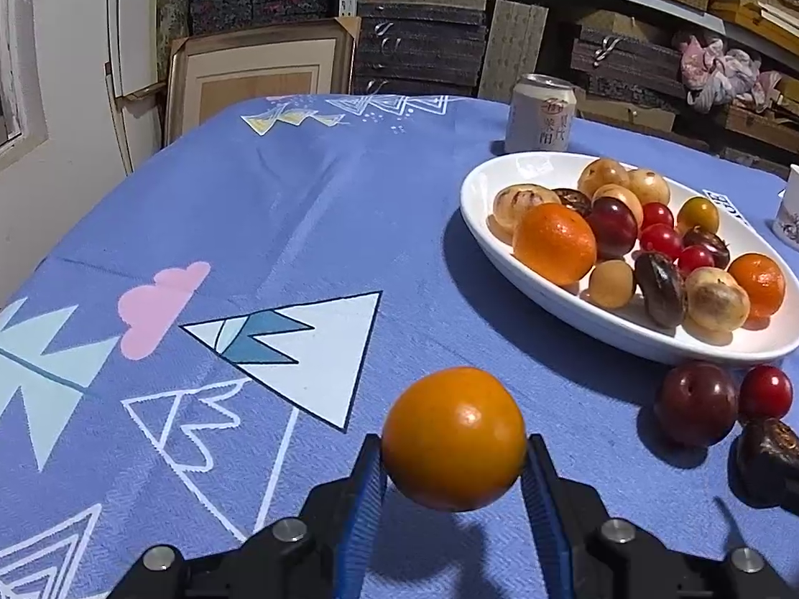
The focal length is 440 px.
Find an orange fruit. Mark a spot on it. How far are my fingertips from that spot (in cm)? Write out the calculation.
Where the fingertips would meet: pixel (450, 454), depth ≈ 13.1 cm
Orange fruit: pixel (452, 431), depth ≈ 10.1 cm
Ahead = object depth − fingertip depth = 10.1 − 13.1 = -3.0 cm
Right of the fingertips ≈ 0.1 cm
Down from the fingertips ≈ -1.3 cm
Straight-line distance = √(ahead² + right² + down²) = √((-3.0)² + 0.1² + (-1.3)²) = 3.3 cm
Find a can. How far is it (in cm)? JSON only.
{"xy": [544, 103], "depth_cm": 37.0}
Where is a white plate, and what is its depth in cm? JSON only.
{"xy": [624, 327], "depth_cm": 18.3}
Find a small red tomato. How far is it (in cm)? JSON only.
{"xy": [659, 236], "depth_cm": 27.1}
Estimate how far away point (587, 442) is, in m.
0.183
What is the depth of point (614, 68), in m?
1.107
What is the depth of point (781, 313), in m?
0.243
